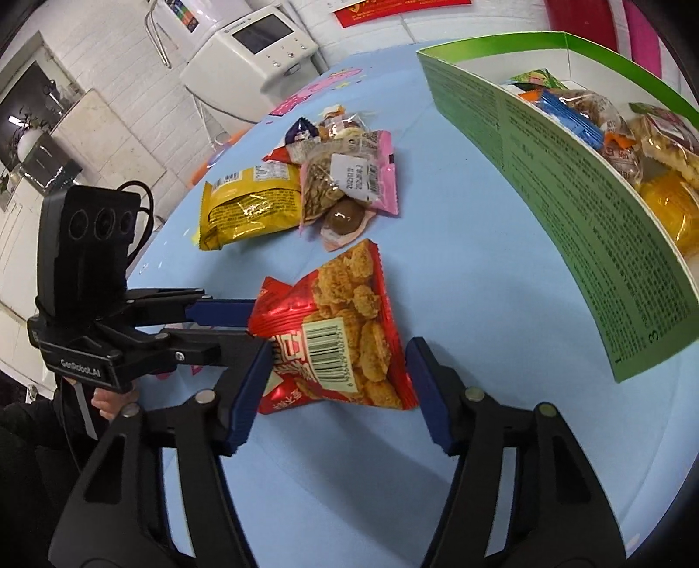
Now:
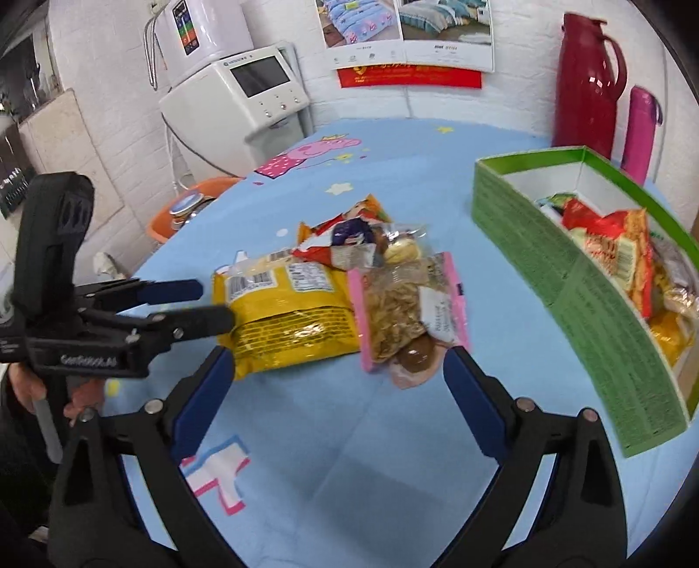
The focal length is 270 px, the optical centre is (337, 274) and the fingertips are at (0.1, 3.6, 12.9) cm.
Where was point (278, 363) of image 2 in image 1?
[237, 235]
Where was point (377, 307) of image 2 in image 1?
[307, 180]
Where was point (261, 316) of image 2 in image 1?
[224, 201]
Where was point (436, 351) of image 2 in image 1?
[364, 215]
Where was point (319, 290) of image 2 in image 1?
[275, 179]
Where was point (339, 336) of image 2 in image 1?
[282, 209]
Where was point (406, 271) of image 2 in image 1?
[325, 144]
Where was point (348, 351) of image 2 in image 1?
[295, 224]
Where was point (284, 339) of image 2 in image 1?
[241, 217]
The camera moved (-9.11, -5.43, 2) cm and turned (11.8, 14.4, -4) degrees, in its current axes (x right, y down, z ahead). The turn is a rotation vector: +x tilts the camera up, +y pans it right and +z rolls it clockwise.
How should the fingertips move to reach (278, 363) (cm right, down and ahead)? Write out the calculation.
Same point in image 1: (237, 235)
Lens distortion: small
Corrected for the turn = (237, 235) rotated by (-11.8, -14.4, 4) degrees = (153, 279)
Shift in x = 153 - 278 = -125 px
Pixels from centre = 153 - 337 = -184 px
Depth = (focal length × move right - pixels from centre × move ahead) / shift = (270 × (-9.11) - (-184) × 2) / (-125) = (-2459.7 - (-368)) / (-125) = -2091.7 / (-125) = 16.7 cm
Right of the camera ≈ -3.9 cm
Down from the camera ≈ 5.8 cm
Offset = (right, down, depth) - fingertips = (-3.9, 5.8, 16.7) - (0.1, 3.6, 12.9) = (-4.0, 2.2, 3.8) cm
Is that point where the fingertips would close? no
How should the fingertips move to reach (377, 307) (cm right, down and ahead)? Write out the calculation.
Same point in image 1: (307, 180)
Lens distortion: small
Corrected for the turn = (307, 180) rotated by (-11.8, -14.4, 4) degrees = (243, 231)
Shift in x = 243 - 377 = -134 px
Pixels from centre = 243 - 337 = -94 px
Depth = (focal length × move right - pixels from centre × move ahead) / shift = (270 × (-9.11) - (-94) × 2) / (-134) = (-2459.7 - (-188)) / (-134) = -2271.7 / (-134) = 17.0 cm
Right of the camera = (x - centre x) × depth / focal length = (377 - 337) × 17.0 / 270 = 2.5 cm
Down from the camera = (y - centre y) × depth / focal length = (307 - 274) × 17.0 / 270 = 2.1 cm
Offset = (right, down, depth) - fingertips = (2.5, 2.1, 17.0) - (0.1, 3.6, 12.9) = (2.4, -1.5, 4.1) cm
Is that point where the fingertips would close? no
